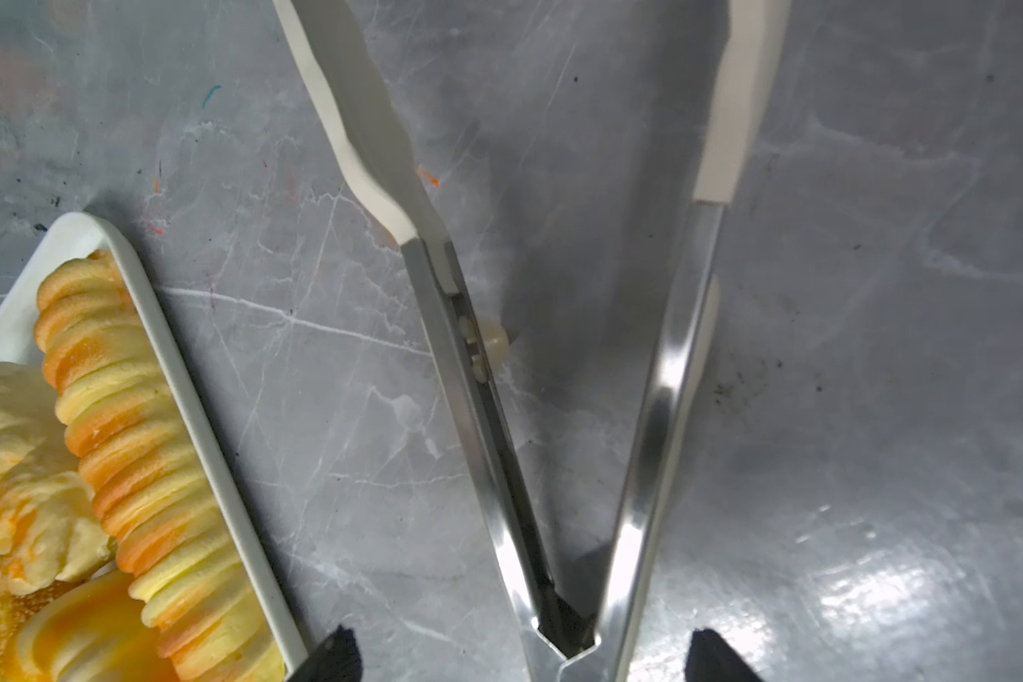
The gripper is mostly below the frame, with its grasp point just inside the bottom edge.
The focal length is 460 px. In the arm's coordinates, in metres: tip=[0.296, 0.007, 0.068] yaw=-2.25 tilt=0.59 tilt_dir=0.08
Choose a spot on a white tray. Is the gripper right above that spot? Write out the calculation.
White tray: at (79, 232)
Where the gripper would land: (589, 550)
Error right in the picture ≈ -0.246 m
Error up in the picture ≈ 0.115 m
Picture right, in the arm's axes = (cos(yaw), sin(yaw)) = (cos(-2.25), sin(-2.25)) = (-0.628, -0.778)
Picture up, in the arm's axes = (-sin(yaw), cos(yaw)) = (0.778, -0.628)
Move = error right × picture right + error up × picture up = -0.246 × (-0.628, -0.778) + 0.115 × (0.778, -0.628) = (0.244, 0.119) m
Target = tip + move = (0.296, 0.007) + (0.244, 0.119) = (0.540, 0.126) m
Length of the move = √(0.244² + 0.119²) = 0.271 m
Lined up (within 0.02 m)? 0.271 ≥ 0.02, so no
